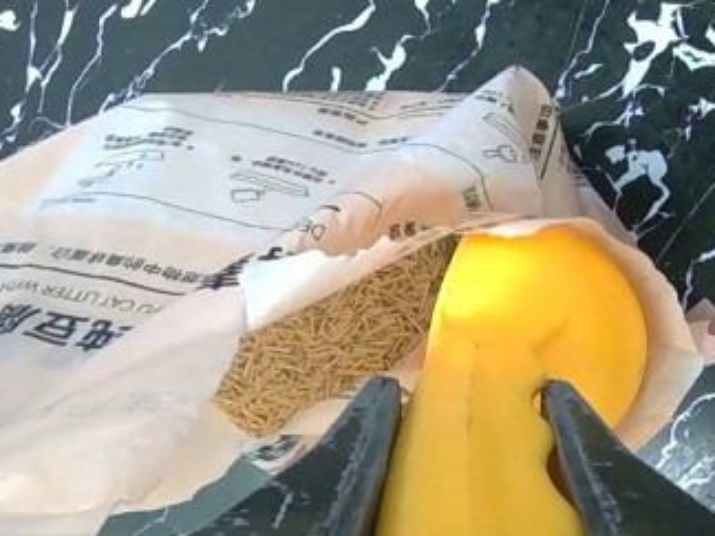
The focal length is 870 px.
1. Depth comparison between the spot at (696, 29) and the spot at (566, 250): which is farther?
[A] the spot at (696, 29)
[B] the spot at (566, 250)
A
2. Depth comparison between the spot at (579, 20) and the spot at (184, 54): which is farther?
[A] the spot at (184, 54)
[B] the spot at (579, 20)
A
3. Depth comparison between the spot at (157, 56) and the spot at (700, 470): which is farther?
[A] the spot at (157, 56)
[B] the spot at (700, 470)
A
4. What's the distance from my viewpoint to the spot at (411, 100)?
[A] 65.8 cm
[B] 33.6 cm
B
5. Let me check the distance from the spot at (184, 54) to the spot at (566, 250).
[A] 29.0 cm
[B] 51.5 cm
A
6. what's the real distance the spot at (696, 29) to the spot at (411, 100)
[A] 11.3 cm
[B] 24.3 cm
A
